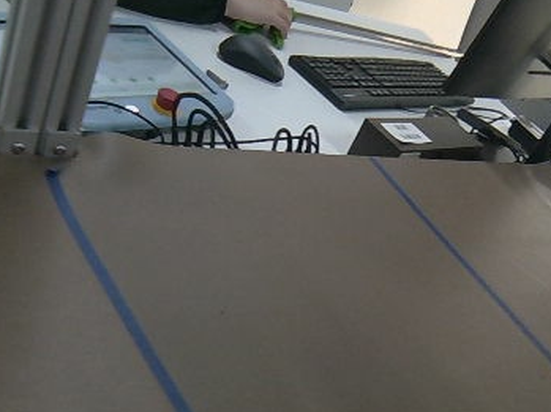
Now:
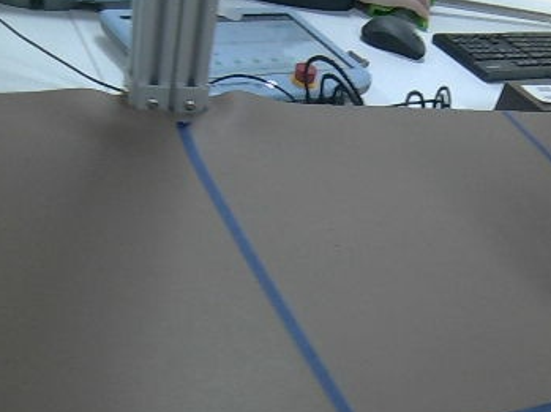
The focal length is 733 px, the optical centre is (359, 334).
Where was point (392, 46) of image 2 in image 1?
[251, 67]
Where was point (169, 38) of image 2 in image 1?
[39, 84]
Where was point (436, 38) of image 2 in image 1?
[293, 60]
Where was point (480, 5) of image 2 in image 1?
[333, 24]
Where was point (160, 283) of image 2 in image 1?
[40, 366]
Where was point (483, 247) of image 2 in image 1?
[359, 309]
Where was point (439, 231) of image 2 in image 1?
[318, 292]
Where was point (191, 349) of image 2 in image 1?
out of view
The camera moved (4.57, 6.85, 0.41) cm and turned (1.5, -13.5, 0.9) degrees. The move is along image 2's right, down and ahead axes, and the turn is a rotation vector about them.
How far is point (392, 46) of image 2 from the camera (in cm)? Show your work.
Match in image 1: (251, 67)
Lens distortion: small
Without the rotation = (251, 67) rotated by (-1.5, 13.5, -0.9) degrees = (421, 91)
Parallax in y = 91 - 46 = 45 px
Pixels from centre = 91 - 334 = -243 px
Depth = (focal length * move down - pixels from centre * move ahead) / parallax = (733 * 6.85 - (-243) * 0.41) / 45 = (5021.05 - (-99.63)) / 45 = 5120.68 / 45 = 113.8 cm
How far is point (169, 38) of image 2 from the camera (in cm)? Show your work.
Match in image 1: (39, 84)
Lens distortion: small
Without the rotation = (39, 84) rotated by (-1.5, 13.5, -0.9) degrees = (227, 125)
Parallax in y = 125 - 38 = 87 px
Pixels from centre = 125 - 334 = -209 px
Depth = (focal length * move down - pixels from centre * move ahead) / parallax = (733 * 6.85 - (-209) * 0.41) / 87 = (5021.05 - (-85.69)) / 87 = 5106.74 / 87 = 58.7 cm
